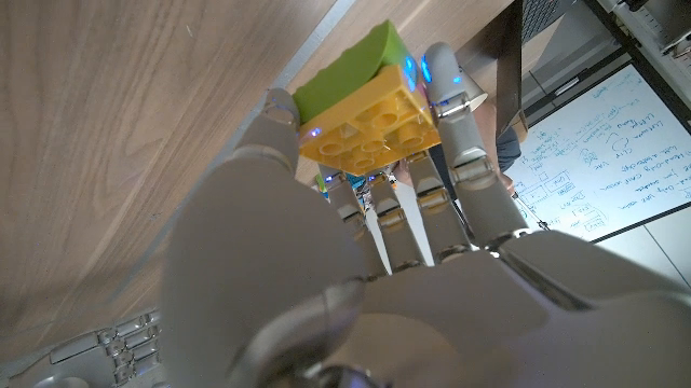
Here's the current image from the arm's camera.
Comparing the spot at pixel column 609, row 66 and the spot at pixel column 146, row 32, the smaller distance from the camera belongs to the spot at pixel column 146, row 32.
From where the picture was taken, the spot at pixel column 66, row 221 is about 291 mm away.
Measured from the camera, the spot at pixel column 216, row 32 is 198 mm away.
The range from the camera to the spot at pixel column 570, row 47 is 1612 mm.
